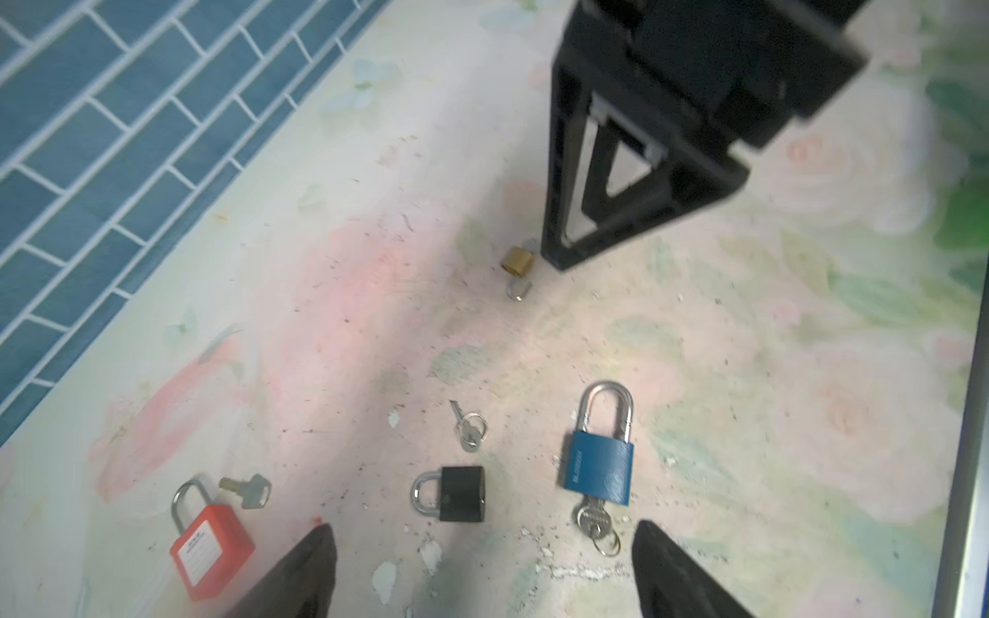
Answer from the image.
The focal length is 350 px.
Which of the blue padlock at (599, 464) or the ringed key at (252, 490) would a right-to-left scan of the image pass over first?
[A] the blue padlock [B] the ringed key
[A] the blue padlock

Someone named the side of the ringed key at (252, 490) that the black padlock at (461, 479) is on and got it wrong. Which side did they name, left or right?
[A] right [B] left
[B] left

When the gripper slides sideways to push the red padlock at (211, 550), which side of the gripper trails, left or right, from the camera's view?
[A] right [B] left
[A] right

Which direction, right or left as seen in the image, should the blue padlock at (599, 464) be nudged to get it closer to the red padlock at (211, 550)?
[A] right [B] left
[B] left

